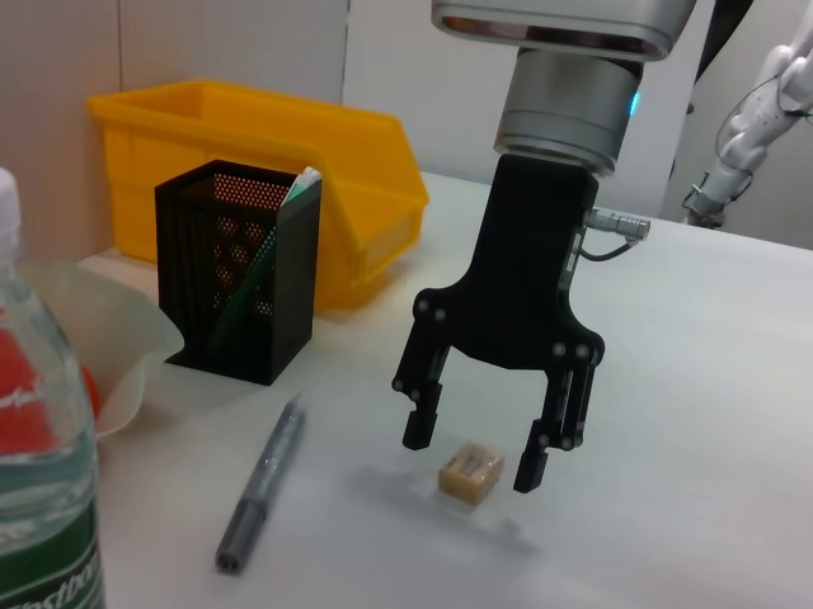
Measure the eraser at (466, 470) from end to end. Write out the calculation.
Real size ≈ 2.6 cm
Edges: (448, 461), (495, 484)
Size in the image = sqrt((495 - 448)^2 + (484 - 461)^2) = 52 px
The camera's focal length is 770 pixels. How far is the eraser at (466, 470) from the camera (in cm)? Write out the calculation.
Depth = focal length * real size / size in the image = 770 * 2.6 / 52 = 38.5 cm
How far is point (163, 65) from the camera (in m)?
0.628
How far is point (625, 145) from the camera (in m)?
0.893
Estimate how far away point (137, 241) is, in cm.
59.4
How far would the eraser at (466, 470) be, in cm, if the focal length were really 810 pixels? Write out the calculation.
Depth = focal length * real size / size in the image = 810 * 2.6 / 52 = 40.5 cm
